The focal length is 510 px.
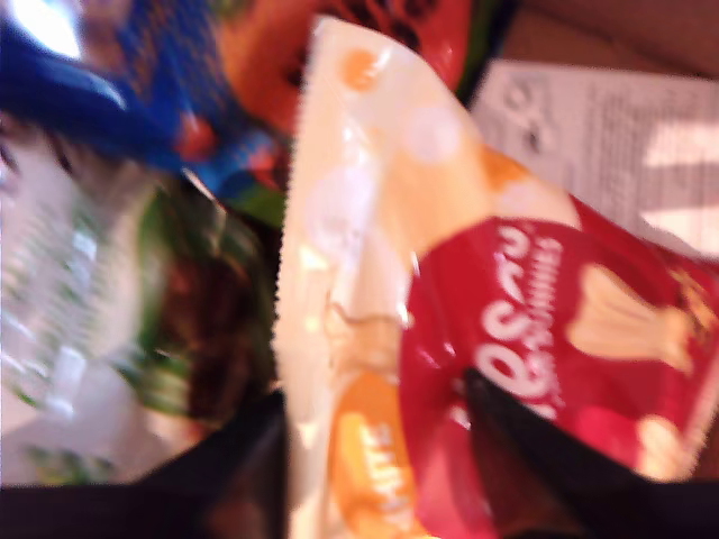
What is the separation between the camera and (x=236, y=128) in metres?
0.115

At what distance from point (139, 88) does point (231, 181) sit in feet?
0.103

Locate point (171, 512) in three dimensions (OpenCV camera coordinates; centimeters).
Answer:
(-2.5, 3.0, 6.5)

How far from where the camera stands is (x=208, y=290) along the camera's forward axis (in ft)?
0.396

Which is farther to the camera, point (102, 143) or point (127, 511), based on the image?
point (102, 143)

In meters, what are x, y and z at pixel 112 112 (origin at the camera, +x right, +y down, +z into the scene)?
(-0.046, -0.030, 0.093)

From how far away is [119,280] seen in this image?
4.22 inches

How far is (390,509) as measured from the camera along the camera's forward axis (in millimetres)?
106

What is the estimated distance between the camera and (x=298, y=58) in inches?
4.68

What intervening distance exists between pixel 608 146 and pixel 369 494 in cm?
14.2

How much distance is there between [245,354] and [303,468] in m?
0.036

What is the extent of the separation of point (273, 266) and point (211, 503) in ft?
0.236

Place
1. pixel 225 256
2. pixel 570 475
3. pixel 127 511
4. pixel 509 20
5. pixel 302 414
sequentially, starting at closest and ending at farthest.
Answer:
pixel 127 511
pixel 570 475
pixel 302 414
pixel 225 256
pixel 509 20

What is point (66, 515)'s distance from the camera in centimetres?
5.4

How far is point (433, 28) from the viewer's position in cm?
13.6

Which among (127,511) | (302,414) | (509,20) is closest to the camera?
(127,511)

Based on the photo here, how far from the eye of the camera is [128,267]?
0.353 feet

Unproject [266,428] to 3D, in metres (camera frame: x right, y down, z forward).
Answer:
(-0.020, 0.030, 0.101)

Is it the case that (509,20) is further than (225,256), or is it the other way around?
(509,20)

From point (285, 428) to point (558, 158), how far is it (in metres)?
0.128

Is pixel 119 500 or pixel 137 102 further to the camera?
pixel 137 102

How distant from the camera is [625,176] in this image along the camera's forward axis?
179 millimetres

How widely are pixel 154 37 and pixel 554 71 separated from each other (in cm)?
13.1
